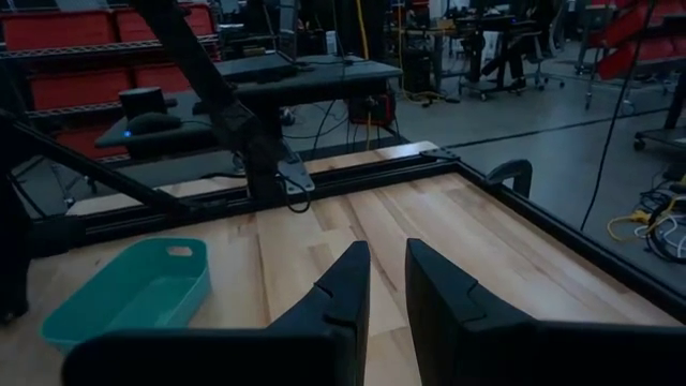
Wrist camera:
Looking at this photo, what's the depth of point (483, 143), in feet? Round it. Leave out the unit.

10

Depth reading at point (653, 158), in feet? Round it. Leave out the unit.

9

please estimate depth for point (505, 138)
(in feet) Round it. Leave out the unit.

10

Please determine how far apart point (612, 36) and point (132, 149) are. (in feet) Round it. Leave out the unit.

14

